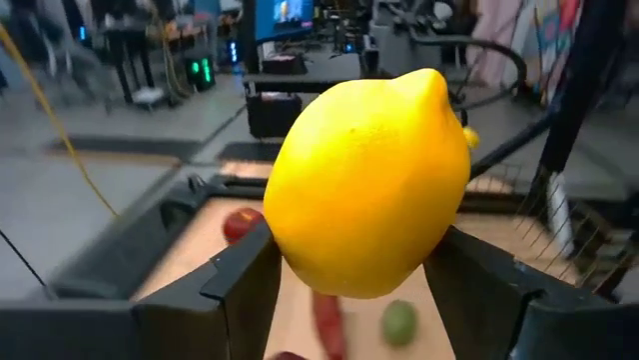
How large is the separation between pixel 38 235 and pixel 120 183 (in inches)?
25.90

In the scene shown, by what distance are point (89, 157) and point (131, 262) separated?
9.559ft

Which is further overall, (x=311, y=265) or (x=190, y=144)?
(x=190, y=144)

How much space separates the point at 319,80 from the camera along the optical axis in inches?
58.27

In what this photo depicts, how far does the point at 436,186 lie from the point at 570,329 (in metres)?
0.04

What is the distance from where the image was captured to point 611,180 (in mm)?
2387

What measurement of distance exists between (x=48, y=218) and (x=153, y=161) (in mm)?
912

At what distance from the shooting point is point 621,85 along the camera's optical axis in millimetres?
3099

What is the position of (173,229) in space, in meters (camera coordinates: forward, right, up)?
(0.655, -0.302, -0.094)

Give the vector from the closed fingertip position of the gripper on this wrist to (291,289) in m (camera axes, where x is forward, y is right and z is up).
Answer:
(0.417, -0.061, -0.154)

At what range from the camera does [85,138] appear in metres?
3.28

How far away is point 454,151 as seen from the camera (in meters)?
0.08

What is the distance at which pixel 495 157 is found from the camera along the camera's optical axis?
72.8 centimetres

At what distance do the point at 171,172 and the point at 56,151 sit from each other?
4.274 ft

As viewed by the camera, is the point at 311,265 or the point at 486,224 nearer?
the point at 311,265

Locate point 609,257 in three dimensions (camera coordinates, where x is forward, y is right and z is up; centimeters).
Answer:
(49.2, 44.2, -11.4)

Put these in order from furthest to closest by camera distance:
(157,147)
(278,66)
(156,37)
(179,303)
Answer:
(156,37) > (157,147) > (278,66) > (179,303)

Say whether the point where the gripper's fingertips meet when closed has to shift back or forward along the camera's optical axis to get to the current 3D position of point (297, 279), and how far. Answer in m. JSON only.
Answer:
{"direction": "forward", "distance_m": 0.437}

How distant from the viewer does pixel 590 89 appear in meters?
0.63

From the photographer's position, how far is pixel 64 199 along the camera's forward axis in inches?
90.52

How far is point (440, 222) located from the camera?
8.4cm

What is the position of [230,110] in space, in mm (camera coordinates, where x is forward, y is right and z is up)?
(4109, -1168, 922)

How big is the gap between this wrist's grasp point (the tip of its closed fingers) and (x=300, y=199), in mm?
34

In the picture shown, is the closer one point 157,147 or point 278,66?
point 278,66

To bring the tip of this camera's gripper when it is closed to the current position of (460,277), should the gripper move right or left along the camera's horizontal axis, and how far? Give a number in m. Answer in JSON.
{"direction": "right", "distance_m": 0.025}

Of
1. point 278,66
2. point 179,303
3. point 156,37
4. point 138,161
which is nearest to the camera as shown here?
point 179,303

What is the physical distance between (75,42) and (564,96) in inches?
204.19
